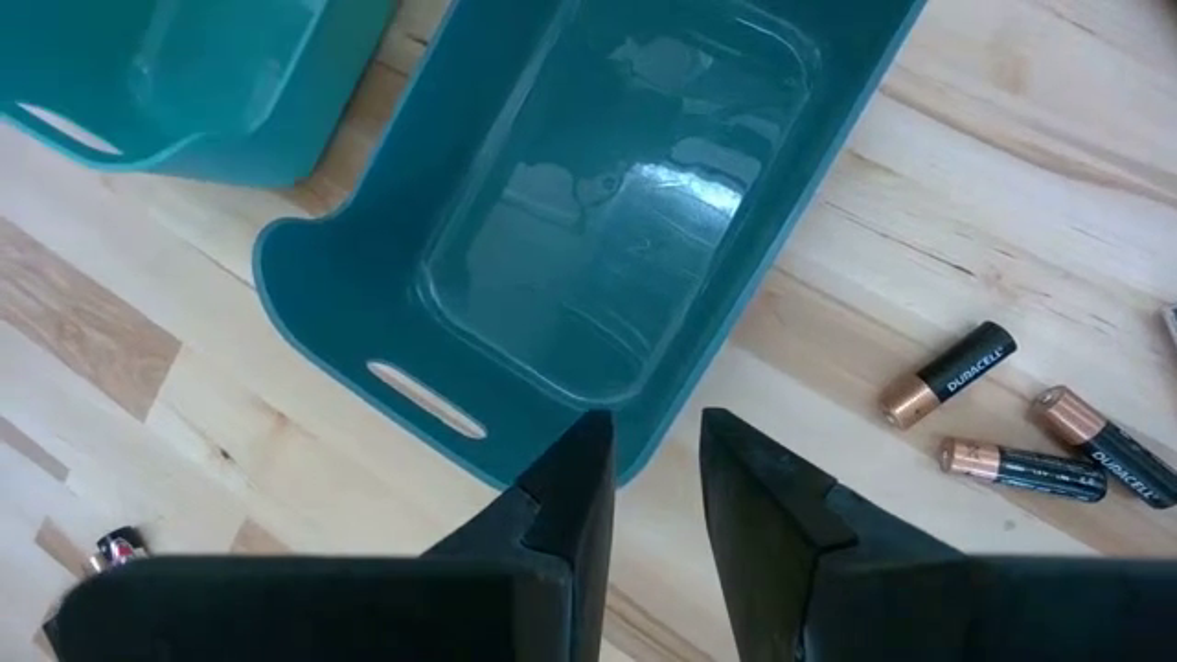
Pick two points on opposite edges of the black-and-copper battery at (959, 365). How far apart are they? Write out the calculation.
Real span ≈ 5.0 cm
Opposite edges: (885, 415), (1009, 333)
Apparent span = √((1009 - 885)² + (415 - 333)²) = 149 px
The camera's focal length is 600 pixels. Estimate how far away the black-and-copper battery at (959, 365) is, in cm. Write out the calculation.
Distance = focal length × real span / apparent span = 600 × 5.0 / 149 = 20.1 cm
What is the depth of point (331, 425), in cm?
27.3
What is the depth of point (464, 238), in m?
0.26
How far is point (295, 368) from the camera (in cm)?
27.8
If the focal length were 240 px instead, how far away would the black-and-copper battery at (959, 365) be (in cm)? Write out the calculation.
Distance = focal length × real span / apparent span = 240 × 5.0 / 149 = 8.1 cm
